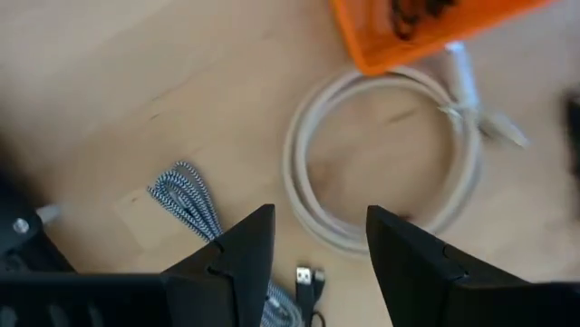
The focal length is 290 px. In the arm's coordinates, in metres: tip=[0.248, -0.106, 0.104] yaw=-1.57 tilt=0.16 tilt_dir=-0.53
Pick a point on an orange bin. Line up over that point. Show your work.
Orange bin: at (426, 26)
Going straight down, the gripper lands at: (294, 160)
Gap right in the picture ≈ 0.086 m
Gap up in the picture ≈ 0.092 m
Picture right, in the arm's axes = (cos(yaw), sin(yaw)) = (cos(-1.57), sin(-1.57)) = (0.001, -1.000)
Picture up, in the arm's axes = (-sin(yaw), cos(yaw)) = (1.000, 0.001)
Move = gap right × picture right + gap up × picture up = 0.086 × (0.001, -1.000) + 0.092 × (1.000, 0.001) = (0.092, -0.086) m
Goal = tip + move = (0.248, -0.106) + (0.092, -0.086) = (0.340, -0.192) m
Length of the move = √(0.092² + (-0.086)²) = 0.126 m
Lined up before moving (within 0.02 m)? 0.126 ≥ 0.02, so no
